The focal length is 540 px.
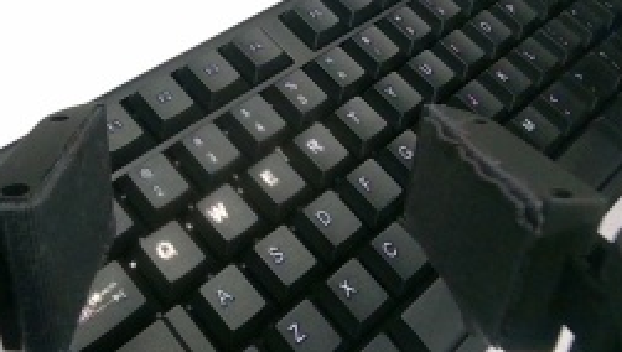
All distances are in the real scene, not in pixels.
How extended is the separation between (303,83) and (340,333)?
0.080m

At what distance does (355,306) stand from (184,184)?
0.186 feet

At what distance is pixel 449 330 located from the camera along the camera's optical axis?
151 mm

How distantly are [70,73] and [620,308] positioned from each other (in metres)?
0.171

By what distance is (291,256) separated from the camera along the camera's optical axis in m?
0.146

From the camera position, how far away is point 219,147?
156 millimetres

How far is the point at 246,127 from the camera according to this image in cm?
16.1

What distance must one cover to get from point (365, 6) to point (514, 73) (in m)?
0.058

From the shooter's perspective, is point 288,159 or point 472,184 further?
point 288,159

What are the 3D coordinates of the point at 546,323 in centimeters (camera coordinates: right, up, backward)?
(3.4, -2.2, -8.5)

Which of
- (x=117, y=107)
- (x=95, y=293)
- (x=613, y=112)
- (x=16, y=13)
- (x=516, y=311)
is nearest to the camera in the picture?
(x=516, y=311)

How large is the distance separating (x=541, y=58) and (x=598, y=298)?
16.0 cm

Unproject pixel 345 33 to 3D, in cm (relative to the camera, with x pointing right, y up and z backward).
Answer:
(1.2, 5.1, -20.1)

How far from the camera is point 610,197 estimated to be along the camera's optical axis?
0.653 ft

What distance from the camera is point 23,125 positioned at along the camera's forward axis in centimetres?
16.4

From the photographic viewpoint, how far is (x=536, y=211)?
79 millimetres

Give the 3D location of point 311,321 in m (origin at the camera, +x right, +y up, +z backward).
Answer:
(0.000, -0.037, -0.139)

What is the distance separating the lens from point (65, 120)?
0.093 m

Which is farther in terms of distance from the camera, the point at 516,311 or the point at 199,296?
the point at 199,296

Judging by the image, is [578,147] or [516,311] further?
[578,147]

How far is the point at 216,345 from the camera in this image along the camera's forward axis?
132 millimetres

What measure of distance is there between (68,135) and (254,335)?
7.3 cm

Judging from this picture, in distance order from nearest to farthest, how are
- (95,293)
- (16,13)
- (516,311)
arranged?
1. (516,311)
2. (95,293)
3. (16,13)
